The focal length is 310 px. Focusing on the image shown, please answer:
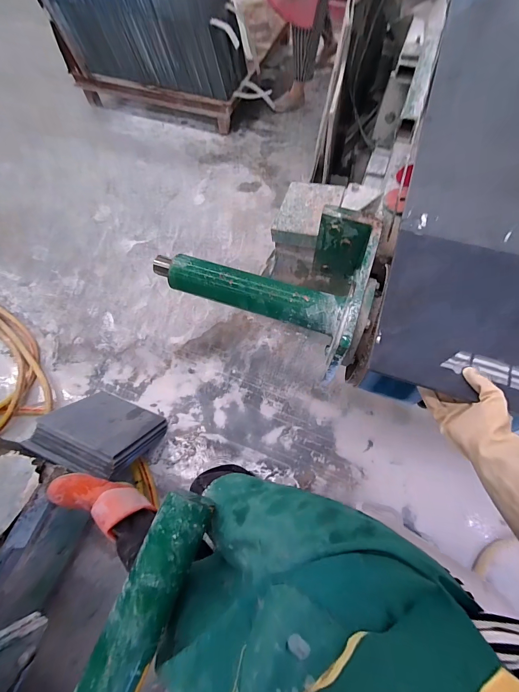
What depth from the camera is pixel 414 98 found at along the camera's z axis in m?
0.789

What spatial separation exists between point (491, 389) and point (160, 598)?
22.52 inches

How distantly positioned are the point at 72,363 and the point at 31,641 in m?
0.978

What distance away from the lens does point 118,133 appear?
1847 mm

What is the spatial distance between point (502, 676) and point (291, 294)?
0.600m

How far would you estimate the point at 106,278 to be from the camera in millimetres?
1490

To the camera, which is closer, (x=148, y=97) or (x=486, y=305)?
(x=486, y=305)

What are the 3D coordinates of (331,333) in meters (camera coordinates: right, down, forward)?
(0.158, -0.028, 0.686)

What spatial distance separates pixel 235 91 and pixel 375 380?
1.877m

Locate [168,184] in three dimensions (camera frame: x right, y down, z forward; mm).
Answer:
(-502, -887, 1713)

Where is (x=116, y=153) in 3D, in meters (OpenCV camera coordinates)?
(-0.815, -1.095, 1.777)

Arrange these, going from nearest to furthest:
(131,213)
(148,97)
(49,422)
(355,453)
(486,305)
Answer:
(486,305) → (49,422) → (355,453) → (131,213) → (148,97)

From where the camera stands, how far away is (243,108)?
1.808 m

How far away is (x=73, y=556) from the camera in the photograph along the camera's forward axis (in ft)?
3.171

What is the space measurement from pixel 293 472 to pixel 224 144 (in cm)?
185.0

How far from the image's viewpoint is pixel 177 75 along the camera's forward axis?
64.15 inches

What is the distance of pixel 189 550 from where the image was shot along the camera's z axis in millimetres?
496

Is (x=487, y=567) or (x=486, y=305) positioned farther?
(x=487, y=567)

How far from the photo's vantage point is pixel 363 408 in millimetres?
1232

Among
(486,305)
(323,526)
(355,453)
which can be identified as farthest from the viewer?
(355,453)

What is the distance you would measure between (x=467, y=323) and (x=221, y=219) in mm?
1376

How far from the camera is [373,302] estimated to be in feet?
2.013

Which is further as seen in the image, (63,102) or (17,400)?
(63,102)
